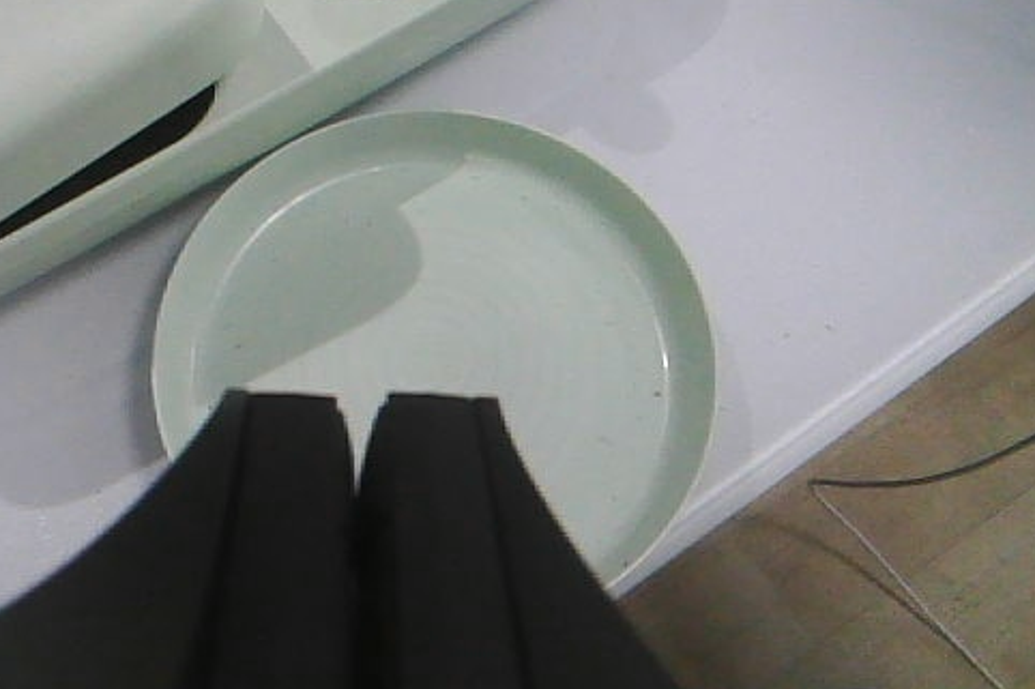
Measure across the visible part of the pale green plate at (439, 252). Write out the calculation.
True size ~ 18.1 cm
Opposite edges: (189, 242), (712, 398)
Apparent size = sqrt((712 - 189)**2 + (398 - 242)**2) = 546 px
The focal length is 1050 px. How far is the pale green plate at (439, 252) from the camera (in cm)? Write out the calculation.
Depth = focal length * true size / apparent size = 1050 * 18.1 / 546 = 34.8 cm
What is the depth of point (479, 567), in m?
0.08
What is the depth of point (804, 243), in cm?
38.2
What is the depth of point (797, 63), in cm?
42.0
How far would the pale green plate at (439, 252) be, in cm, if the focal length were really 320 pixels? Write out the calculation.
Depth = focal length * true size / apparent size = 320 * 18.1 / 546 = 10.6 cm
